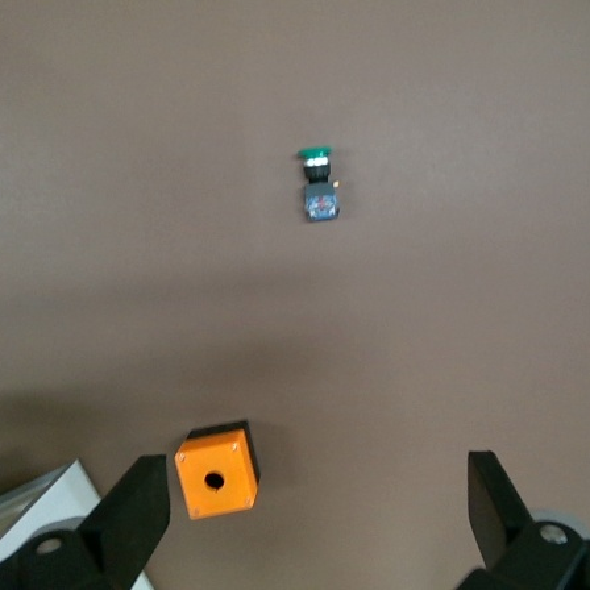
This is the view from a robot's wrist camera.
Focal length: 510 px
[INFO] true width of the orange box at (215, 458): 8.4 centimeters
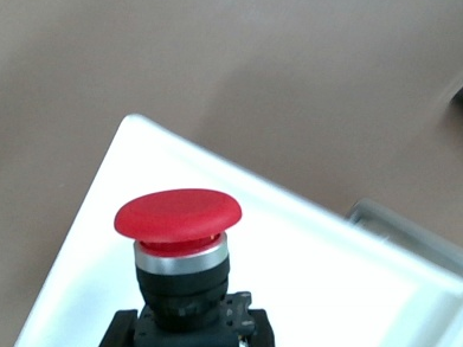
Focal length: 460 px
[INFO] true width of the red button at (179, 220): 3.7 centimeters
